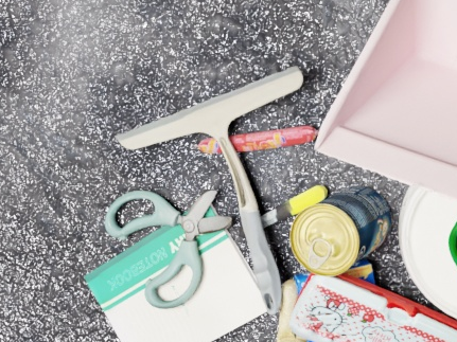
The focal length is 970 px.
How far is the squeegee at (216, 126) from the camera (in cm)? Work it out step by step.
Edges: (272, 74), (272, 314)
Actual size across the view ≈ 26.5 cm
Size in pixels = 314 - 74 = 240 px
Depth = focal length · actual size / size in pixels = 970 · 26.5 / 240 = 107.1 cm
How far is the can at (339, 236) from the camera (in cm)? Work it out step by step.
Edges: (297, 261), (384, 198)
Actual size across the view ≈ 11.3 cm
Size in pixels = √((384 - 297)² + (261 - 198)²) = 107 px
Depth = focal length · actual size / size in pixels = 970 · 11.3 / 107 = 102.4 cm
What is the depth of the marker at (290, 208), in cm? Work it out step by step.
Edges: (262, 224), (328, 188)
Actual size across the view ≈ 8.5 cm
Size in pixels = √((328 - 262)² + (224 - 188)²) = 75 px
Depth = focal length · actual size / size in pixels = 970 · 8.5 / 75 = 109.9 cm
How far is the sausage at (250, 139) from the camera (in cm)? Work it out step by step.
Edges: (197, 149), (317, 133)
Actual size across the view ≈ 13.5 cm
Size in pixels = √((317 - 197)² + (149 - 133)²) = 121 px
Depth = focal length · actual size / size in pixels = 970 · 13.5 / 121 = 108.2 cm
